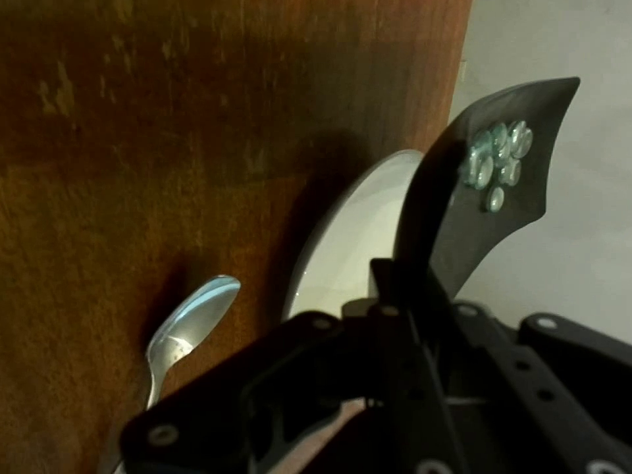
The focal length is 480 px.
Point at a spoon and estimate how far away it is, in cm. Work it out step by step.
Pixel: (199, 316)
Endpoints: (149, 375), (227, 275)
Size in pixels = sqrt((227 - 149)**2 + (375 - 275)**2) = 127 px
Real size ~ 6.5 cm
Distance from the camera = focal length * real size / size in pixels = 480 * 6.5 / 127 = 24.6 cm
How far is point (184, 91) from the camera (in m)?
0.206
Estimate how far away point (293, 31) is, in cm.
24.6
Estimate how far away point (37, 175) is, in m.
0.169
